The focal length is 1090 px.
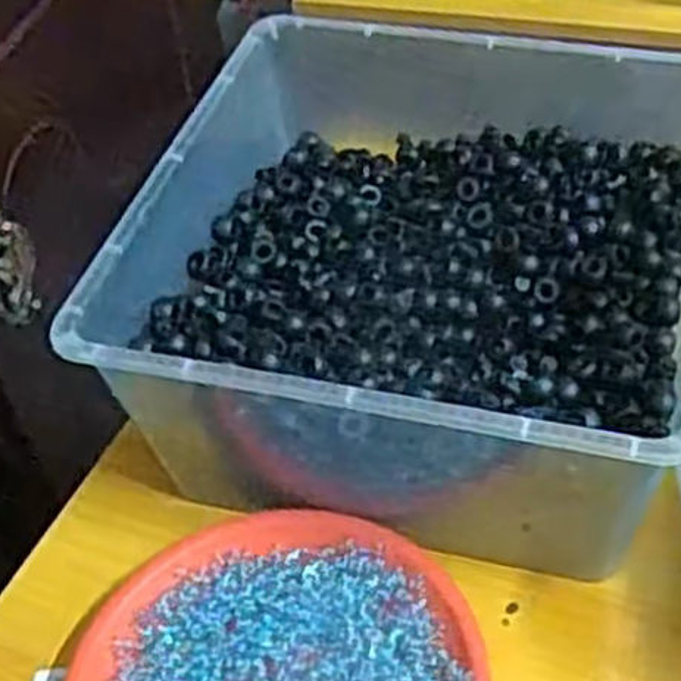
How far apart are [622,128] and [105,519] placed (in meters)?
0.38

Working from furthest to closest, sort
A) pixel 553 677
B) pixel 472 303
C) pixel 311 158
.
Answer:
pixel 311 158, pixel 472 303, pixel 553 677

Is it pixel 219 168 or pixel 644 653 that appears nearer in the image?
pixel 644 653

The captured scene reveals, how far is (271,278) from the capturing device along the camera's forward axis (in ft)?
2.09

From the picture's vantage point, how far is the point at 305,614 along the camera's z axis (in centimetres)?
53.9

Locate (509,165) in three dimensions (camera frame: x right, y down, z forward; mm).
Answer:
(105, -108, 671)

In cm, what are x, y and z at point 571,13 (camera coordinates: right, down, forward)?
(20.3, -28.7, 95.7)

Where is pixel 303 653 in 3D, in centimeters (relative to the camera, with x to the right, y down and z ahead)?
(-1.8, 15.2, 52.9)

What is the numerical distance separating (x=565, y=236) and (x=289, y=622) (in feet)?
0.90

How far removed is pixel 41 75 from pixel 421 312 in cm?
27.8

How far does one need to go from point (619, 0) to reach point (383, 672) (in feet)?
2.22

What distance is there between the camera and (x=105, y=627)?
54.3 cm

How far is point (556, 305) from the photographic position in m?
0.62

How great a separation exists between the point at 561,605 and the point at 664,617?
0.05m

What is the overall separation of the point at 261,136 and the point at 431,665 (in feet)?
1.14

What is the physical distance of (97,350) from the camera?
1.675ft

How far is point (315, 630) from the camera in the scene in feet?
1.75

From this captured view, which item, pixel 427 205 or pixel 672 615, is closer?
pixel 672 615

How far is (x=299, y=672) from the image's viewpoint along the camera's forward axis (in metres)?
0.52

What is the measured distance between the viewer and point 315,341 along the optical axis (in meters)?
0.58

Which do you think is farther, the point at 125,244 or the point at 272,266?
the point at 272,266

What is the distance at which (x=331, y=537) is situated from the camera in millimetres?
568

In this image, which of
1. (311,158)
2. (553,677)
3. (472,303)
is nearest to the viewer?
(553,677)
